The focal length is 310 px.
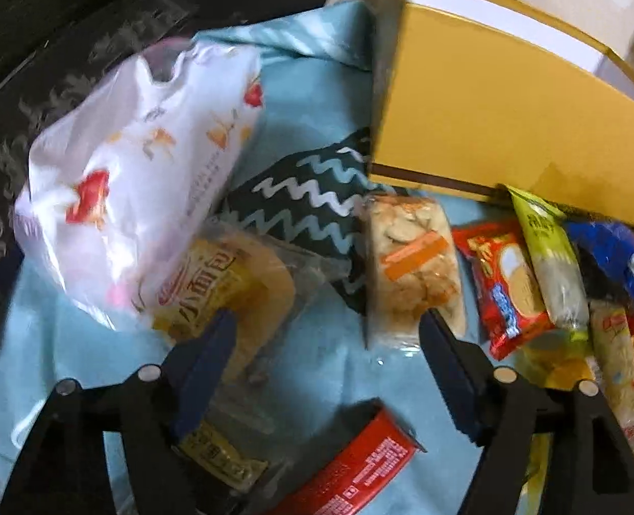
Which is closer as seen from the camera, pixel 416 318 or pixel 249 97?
pixel 416 318

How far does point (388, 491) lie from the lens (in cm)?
12.1

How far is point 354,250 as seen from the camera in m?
0.180

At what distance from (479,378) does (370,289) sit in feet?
0.280

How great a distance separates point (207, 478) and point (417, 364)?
0.382 ft

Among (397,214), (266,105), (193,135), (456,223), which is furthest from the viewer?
(266,105)

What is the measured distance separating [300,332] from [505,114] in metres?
0.161

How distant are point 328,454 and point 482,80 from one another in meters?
0.197

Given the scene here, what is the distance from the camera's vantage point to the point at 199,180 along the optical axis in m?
0.141

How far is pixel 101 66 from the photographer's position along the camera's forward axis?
0.166 metres

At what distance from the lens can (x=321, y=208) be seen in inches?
7.51

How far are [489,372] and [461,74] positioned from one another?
0.132 meters

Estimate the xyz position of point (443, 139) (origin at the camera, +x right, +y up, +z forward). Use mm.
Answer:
(72, 67, 160)

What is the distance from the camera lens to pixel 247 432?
131mm

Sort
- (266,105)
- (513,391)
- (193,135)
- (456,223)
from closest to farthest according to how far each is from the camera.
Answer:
(513,391) → (193,135) → (456,223) → (266,105)

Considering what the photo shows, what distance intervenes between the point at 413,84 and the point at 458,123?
0.035 m

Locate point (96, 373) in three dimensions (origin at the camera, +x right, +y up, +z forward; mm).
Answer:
(-120, -66, 132)

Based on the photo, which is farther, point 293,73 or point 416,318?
point 293,73

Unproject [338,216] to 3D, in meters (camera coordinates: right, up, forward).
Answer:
(0.013, 0.025, 0.190)

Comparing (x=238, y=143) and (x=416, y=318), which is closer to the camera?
(x=416, y=318)

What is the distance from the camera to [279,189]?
0.644 feet

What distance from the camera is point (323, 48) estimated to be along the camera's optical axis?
0.837 ft

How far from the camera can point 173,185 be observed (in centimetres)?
12.6
